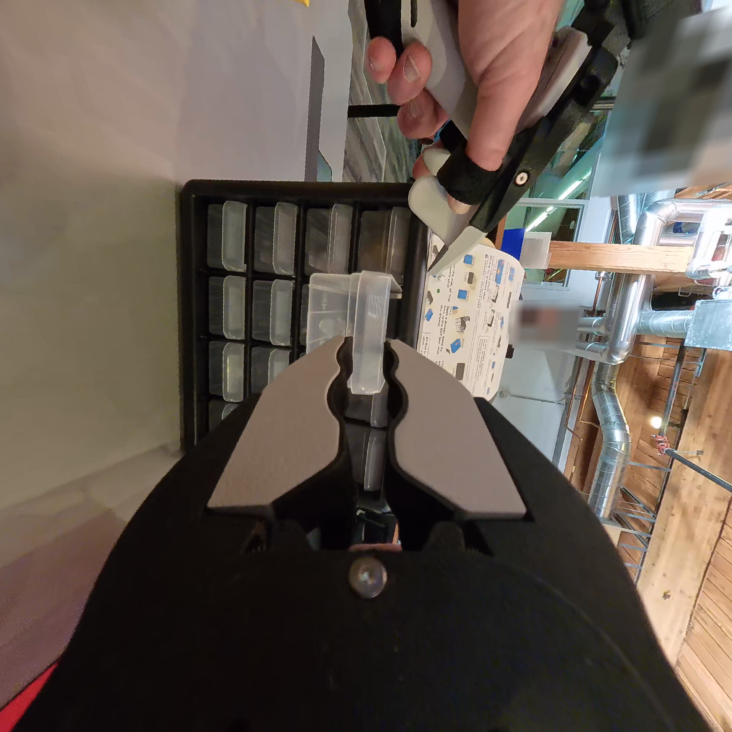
What's the depth to the spot at column 489, row 133?
A. 16.7 cm
B. 11.3 cm
C. 7.7 cm
Answer: A
Answer this for the image: the spot at column 286, row 217 closer to the camera than the spot at column 512, row 376?
A. Yes
B. No
Answer: A
What is the Euclidean distance between the spot at column 622, row 260 and the spot at column 214, row 119?
A. 303.5 cm
B. 1670.6 cm
C. 946.1 cm
D. 535.8 cm
Answer: A
